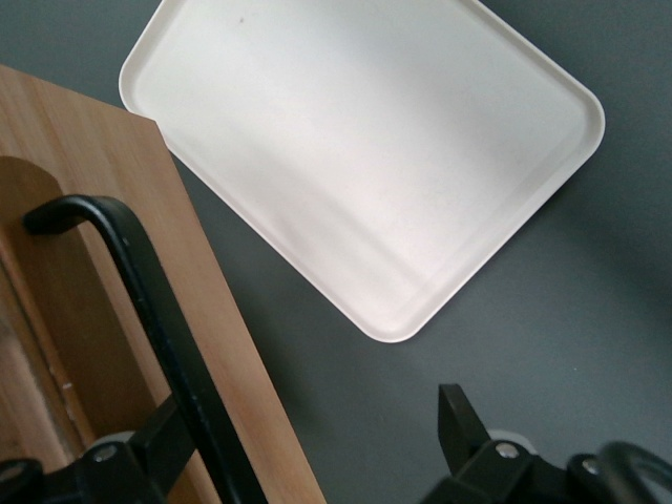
**From the camera's point of view, how much farther is point column 412, row 373 than point column 74, row 340? A rough figure will do. Write numbers in words.**
twenty-four centimetres

**From the camera's point of view, how much farther is point column 341, row 111 than point column 88, row 248? A rough figure will do. Write numbers in words.**
twenty-one centimetres

**Estimate how far from the lens point column 600, row 103 is. A rough figure will do. Write numbers in words.**
thirty-two centimetres

